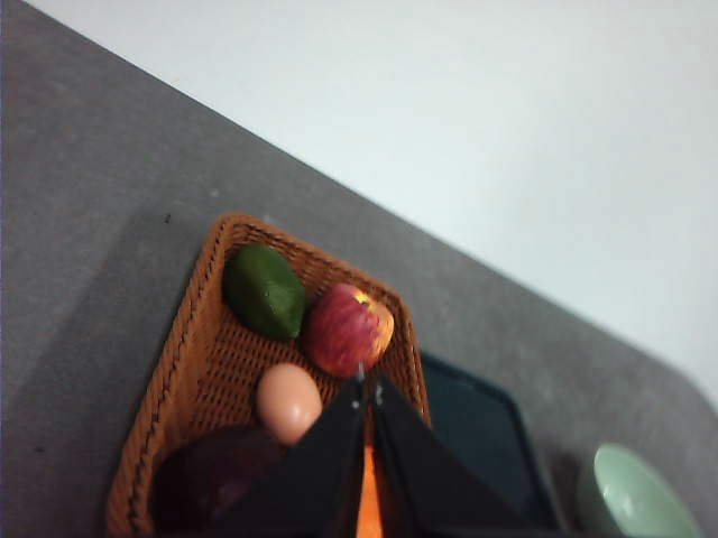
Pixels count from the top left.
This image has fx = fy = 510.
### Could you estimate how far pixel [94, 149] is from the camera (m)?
That's 0.488 m.

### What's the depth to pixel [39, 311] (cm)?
It's about 33.6 cm away.

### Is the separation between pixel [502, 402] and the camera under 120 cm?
yes

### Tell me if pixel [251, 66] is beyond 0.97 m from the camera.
no

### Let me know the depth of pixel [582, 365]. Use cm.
The camera is 80.8 cm from pixel [582, 365].

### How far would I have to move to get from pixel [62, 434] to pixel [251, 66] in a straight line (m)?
That's roughly 0.520 m.

